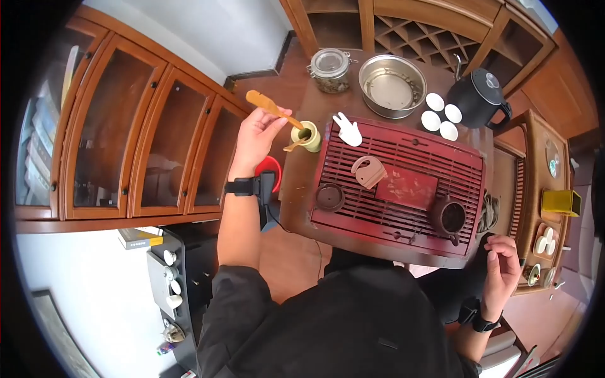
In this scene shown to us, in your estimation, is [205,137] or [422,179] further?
[205,137]

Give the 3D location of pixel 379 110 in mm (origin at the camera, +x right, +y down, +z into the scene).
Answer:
(181, -220, 460)

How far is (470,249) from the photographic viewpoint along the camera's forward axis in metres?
0.347

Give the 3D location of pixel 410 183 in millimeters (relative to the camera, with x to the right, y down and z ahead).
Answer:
(219, -22, 391)

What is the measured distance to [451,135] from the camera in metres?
0.372

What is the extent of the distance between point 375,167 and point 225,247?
1.177 ft

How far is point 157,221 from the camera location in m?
0.801

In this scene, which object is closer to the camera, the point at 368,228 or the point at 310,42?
the point at 368,228

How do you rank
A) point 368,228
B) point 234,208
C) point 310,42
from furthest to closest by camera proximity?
point 310,42, point 368,228, point 234,208

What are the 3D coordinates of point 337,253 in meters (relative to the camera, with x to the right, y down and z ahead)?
(0.087, 0.204, 0.625)

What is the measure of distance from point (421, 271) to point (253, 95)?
1.185 meters

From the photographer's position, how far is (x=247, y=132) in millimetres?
332

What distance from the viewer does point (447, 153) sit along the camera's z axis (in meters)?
0.370

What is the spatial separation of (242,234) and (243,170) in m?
0.122

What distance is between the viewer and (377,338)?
0.208m

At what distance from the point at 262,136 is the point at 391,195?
0.296 meters

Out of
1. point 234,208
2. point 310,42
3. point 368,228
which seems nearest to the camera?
point 234,208

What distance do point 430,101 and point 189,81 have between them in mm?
1013

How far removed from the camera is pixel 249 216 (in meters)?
0.369

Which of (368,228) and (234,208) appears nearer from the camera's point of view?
(234,208)

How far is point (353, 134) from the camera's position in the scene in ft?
1.346

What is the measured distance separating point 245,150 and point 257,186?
78 mm

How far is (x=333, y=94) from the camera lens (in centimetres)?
50.2
